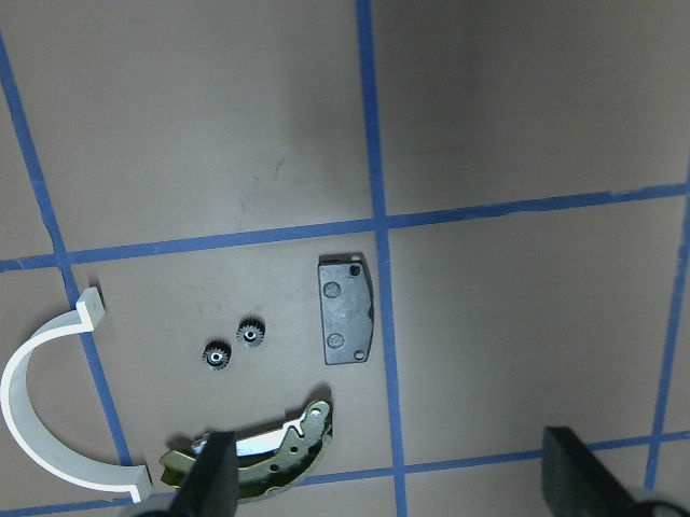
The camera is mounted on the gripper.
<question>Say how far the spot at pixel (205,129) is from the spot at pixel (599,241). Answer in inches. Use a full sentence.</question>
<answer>A string stretched from the spot at pixel (205,129) to the spot at pixel (599,241) would measure 12.2 in.</answer>
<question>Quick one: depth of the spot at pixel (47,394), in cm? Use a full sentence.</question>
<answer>Seen from the camera, the spot at pixel (47,394) lies at a depth of 41.8 cm.</answer>
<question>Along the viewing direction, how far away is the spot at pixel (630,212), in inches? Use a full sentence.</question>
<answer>The camera sees the spot at pixel (630,212) at a depth of 15.1 in.</answer>
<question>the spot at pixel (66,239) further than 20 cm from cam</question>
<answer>yes</answer>
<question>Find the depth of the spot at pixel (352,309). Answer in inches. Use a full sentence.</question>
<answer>From the lens, the spot at pixel (352,309) is about 15.5 in away.</answer>
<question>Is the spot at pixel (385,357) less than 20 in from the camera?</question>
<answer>yes</answer>
